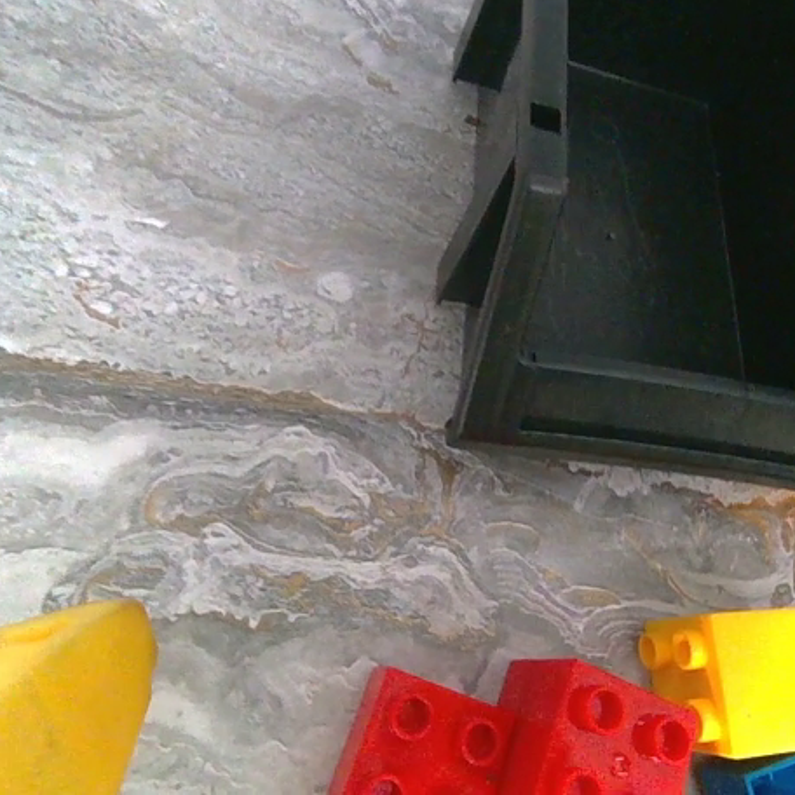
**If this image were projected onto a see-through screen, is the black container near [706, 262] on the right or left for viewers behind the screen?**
left

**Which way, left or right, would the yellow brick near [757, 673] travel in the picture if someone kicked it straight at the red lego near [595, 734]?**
left

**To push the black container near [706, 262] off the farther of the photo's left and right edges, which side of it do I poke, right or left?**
right

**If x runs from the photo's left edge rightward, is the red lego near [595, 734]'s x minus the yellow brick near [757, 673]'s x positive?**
no

